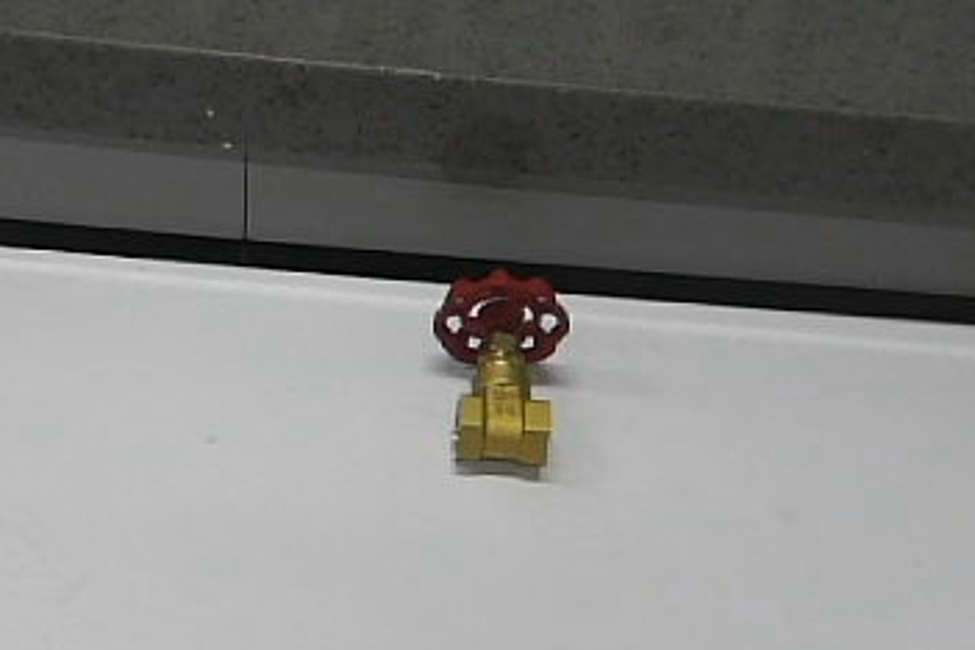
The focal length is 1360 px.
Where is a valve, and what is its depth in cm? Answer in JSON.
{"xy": [501, 320], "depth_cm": 52.8}
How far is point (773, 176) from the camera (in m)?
0.553
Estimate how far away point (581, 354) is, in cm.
56.5
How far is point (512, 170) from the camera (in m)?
0.558
